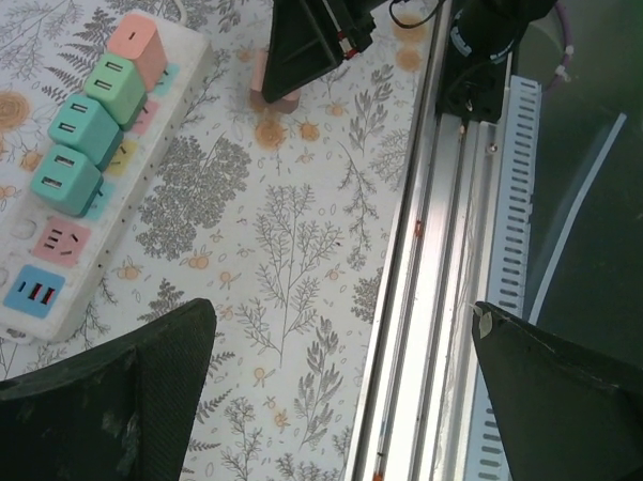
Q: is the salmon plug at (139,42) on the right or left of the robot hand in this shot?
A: left
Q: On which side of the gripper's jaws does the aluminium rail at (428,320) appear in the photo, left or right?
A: right
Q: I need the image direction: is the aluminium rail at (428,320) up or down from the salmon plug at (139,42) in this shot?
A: down
